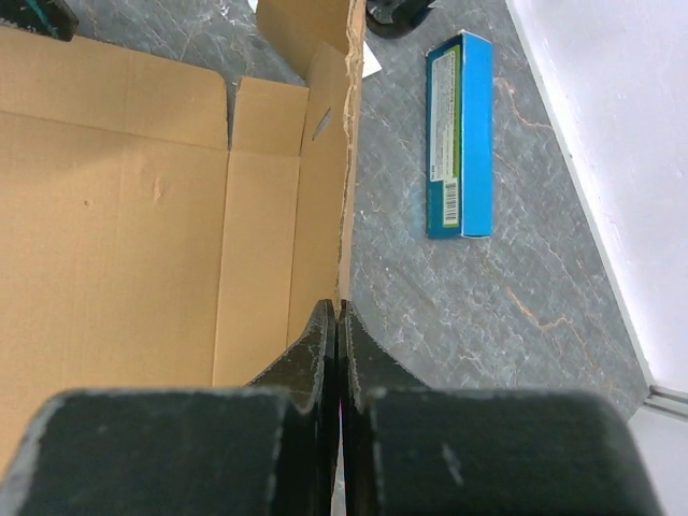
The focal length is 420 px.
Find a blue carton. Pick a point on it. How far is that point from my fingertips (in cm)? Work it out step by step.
Where the fingertips would meet: at (335, 310), depth ≈ 14.9 cm
Blue carton: at (461, 135), depth ≈ 38.4 cm
Forward = object depth − fingertip depth = 38.4 − 14.9 = 23.5 cm
Right of the fingertips ≈ 11.2 cm
Down from the fingertips ≈ -13.1 cm
Distance = √(forward² + right² + down²) = √(23.5² + 11.2² + (-13.1)²) = 29.1 cm
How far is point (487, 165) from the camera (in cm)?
39.7
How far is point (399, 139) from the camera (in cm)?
41.3
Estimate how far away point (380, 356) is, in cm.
9.5
